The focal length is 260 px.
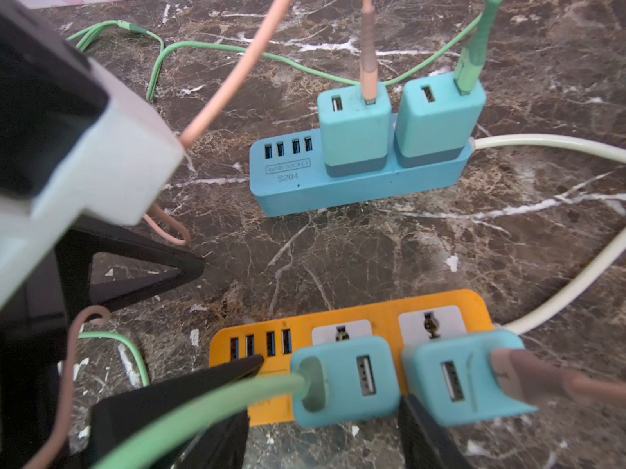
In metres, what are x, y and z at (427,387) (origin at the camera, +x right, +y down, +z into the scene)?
(0.044, 0.055, 0.098)

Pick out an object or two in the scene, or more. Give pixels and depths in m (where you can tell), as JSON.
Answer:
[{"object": "green cable", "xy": [212, 405]}, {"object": "teal charger", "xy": [344, 381], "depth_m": 0.100}, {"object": "brownish-pink cable", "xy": [598, 389]}, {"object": "orange power strip", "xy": [385, 313], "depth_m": 0.148}, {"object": "blue power strip", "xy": [355, 190], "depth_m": 0.194}]

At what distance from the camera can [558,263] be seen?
0.563ft

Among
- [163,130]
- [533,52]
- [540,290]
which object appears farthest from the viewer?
[533,52]

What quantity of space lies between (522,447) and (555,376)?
110mm

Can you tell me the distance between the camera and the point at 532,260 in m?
0.175

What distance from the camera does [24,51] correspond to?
0.151 ft

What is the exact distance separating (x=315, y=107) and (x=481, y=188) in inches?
6.37

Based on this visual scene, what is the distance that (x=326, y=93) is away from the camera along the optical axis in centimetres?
15.2

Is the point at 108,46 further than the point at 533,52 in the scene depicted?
Yes

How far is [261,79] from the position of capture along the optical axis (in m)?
0.280

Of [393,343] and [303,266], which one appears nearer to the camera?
[393,343]

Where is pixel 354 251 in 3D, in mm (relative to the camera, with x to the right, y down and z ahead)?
(31, 12, 196)

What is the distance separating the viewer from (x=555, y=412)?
0.144 m

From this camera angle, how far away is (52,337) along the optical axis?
0.088 meters

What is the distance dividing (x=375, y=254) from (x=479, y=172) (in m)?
0.104

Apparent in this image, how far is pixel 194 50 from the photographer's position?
0.316 metres

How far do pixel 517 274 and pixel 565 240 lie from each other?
0.139 ft
